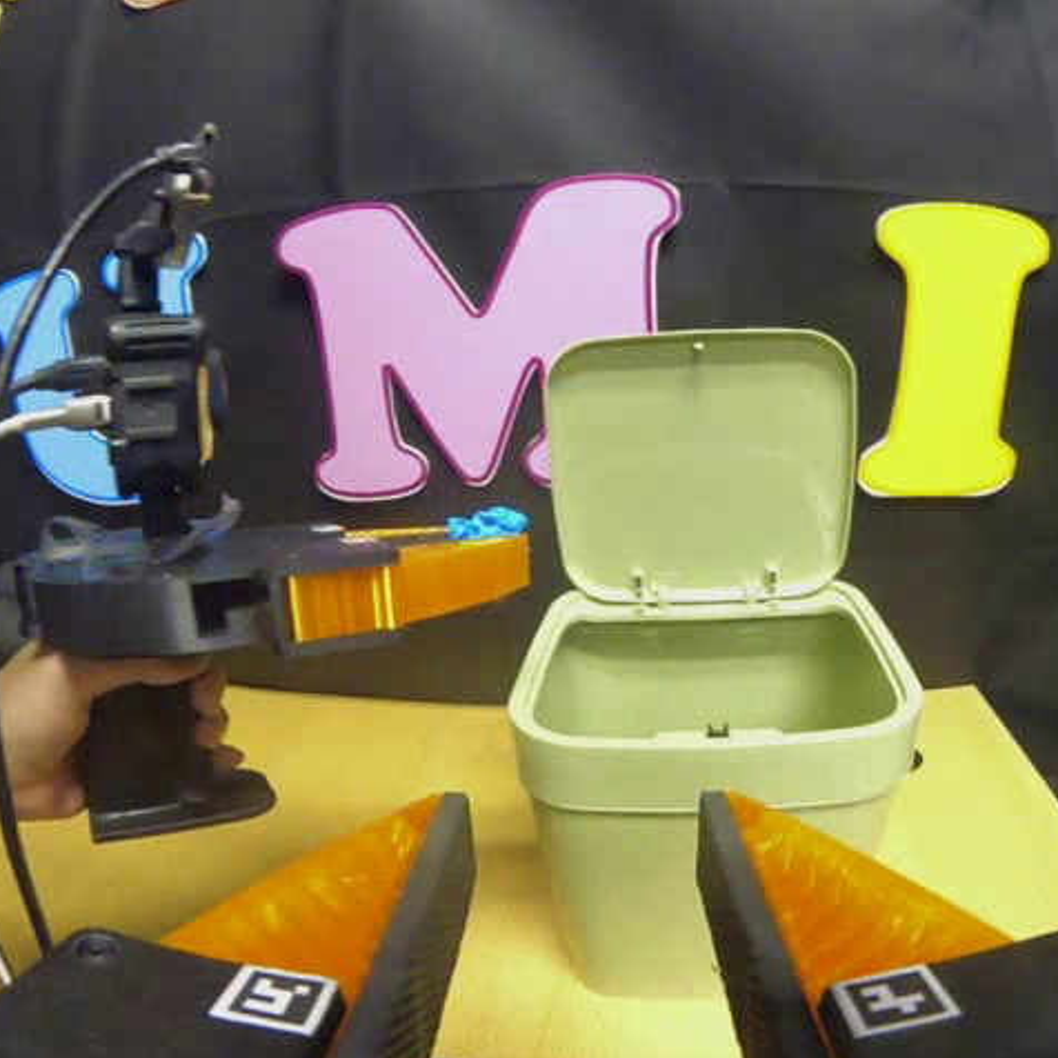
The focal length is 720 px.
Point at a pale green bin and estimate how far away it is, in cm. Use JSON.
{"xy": [710, 674], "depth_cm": 50.1}
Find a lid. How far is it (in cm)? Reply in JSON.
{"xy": [701, 418], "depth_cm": 43.0}
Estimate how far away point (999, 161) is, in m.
0.480
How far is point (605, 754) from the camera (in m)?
0.289
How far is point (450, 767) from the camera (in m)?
0.688
